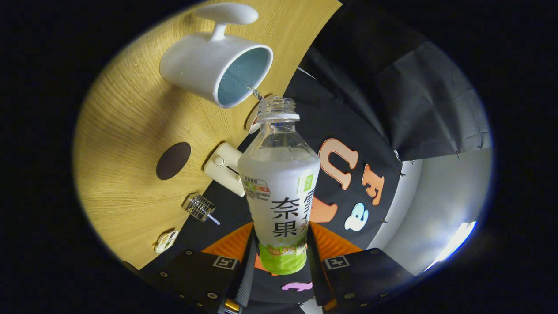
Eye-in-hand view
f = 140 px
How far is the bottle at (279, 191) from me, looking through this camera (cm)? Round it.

8 cm.

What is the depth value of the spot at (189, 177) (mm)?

355 mm.

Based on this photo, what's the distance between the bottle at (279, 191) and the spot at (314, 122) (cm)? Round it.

83 cm.

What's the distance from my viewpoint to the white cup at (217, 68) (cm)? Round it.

6 cm.

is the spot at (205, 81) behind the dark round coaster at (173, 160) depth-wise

No.

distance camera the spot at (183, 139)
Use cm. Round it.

23 cm.

